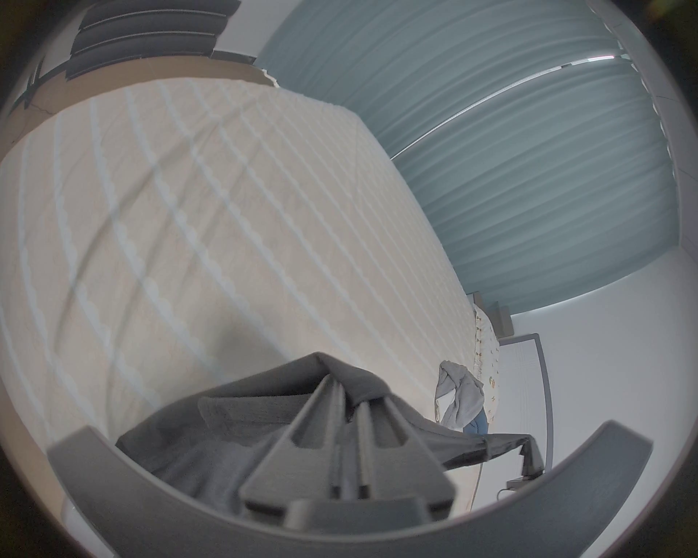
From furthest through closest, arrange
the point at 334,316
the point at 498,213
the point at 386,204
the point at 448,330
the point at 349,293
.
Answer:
the point at 498,213 → the point at 448,330 → the point at 386,204 → the point at 349,293 → the point at 334,316

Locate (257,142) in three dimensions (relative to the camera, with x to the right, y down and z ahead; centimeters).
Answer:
(-18.5, -27.7, 31.0)

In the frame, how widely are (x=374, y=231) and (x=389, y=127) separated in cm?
106.6

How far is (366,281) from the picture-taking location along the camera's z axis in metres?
0.417

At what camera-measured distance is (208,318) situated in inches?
7.30

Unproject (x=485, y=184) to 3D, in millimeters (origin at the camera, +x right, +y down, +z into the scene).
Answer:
(908, -622, 997)

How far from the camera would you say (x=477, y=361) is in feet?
2.950

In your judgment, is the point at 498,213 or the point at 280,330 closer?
the point at 280,330

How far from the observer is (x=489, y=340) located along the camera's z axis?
1011 mm

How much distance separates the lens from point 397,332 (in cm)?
44.3

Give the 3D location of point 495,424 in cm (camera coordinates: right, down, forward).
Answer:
(93.5, 92.7, 80.1)

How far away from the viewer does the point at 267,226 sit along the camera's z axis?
28.0cm

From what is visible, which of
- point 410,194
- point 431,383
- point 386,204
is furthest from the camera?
point 410,194

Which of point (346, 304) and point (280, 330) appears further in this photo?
point (346, 304)

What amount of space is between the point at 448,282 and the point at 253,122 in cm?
102.4

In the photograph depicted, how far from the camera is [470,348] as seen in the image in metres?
0.904

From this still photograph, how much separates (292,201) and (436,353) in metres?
0.615

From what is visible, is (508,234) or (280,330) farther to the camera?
(508,234)

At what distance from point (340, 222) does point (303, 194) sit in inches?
4.06

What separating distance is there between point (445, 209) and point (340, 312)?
126.2cm

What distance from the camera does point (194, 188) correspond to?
0.673 feet

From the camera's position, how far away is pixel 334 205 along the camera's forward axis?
0.422 metres

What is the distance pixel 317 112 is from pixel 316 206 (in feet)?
1.594
